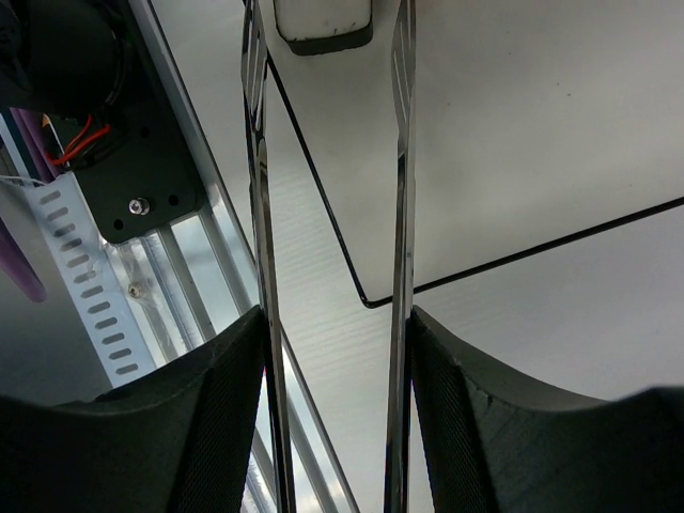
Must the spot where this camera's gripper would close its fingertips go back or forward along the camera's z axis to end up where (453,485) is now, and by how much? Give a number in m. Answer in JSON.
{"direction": "back", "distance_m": 0.062}

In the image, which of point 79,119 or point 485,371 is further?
point 79,119

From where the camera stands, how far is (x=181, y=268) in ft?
0.824

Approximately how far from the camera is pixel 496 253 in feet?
0.660

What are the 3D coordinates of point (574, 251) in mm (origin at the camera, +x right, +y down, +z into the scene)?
(116, -3, 206)

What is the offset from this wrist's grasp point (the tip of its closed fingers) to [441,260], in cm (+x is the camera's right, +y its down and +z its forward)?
(5.2, -1.9, 5.7)

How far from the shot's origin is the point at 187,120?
23.4 cm

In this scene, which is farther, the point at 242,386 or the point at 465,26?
the point at 465,26

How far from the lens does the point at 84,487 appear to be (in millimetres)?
49

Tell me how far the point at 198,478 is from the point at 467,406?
0.051 meters

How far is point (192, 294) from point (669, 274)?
25.4 cm

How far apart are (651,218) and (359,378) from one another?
0.169 metres

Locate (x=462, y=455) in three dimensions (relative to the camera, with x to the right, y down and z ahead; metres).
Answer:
(0.024, 0.039, 0.081)

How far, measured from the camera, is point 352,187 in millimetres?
210

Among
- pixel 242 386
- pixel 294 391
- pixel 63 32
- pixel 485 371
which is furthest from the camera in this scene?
pixel 294 391

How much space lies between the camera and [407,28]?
0.636 ft

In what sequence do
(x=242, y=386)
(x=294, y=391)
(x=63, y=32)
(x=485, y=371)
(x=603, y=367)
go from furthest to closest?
(x=294, y=391) > (x=603, y=367) > (x=63, y=32) > (x=242, y=386) > (x=485, y=371)

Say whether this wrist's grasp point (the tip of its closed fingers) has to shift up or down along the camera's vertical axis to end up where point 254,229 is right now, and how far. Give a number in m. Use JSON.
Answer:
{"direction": "up", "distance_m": 0.037}

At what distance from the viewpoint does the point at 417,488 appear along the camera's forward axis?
9.75 inches

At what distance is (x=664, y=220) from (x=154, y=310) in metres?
0.281

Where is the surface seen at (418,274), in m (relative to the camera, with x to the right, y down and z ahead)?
(0.039, 0.008, 0.208)

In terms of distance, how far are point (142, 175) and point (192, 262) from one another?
5.6cm

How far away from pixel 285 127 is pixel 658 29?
17.2 centimetres

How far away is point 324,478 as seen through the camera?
0.258 m

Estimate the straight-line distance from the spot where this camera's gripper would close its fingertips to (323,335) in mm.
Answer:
96

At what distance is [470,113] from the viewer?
196 mm

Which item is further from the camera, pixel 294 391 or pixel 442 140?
pixel 294 391
